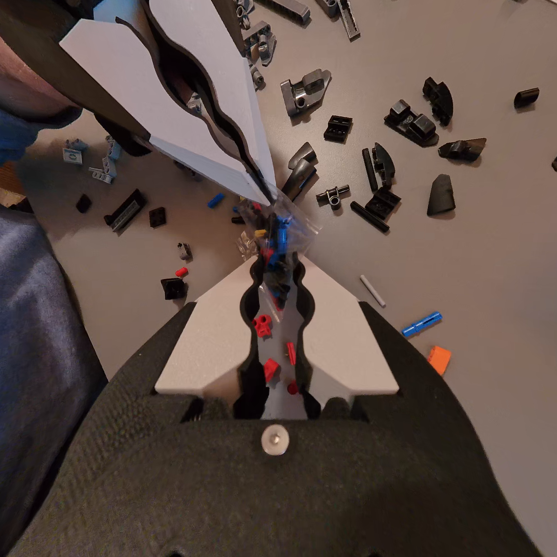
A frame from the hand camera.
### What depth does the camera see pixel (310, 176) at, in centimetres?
17.5cm.

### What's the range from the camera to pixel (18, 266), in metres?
0.229m.

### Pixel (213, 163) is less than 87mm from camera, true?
No.

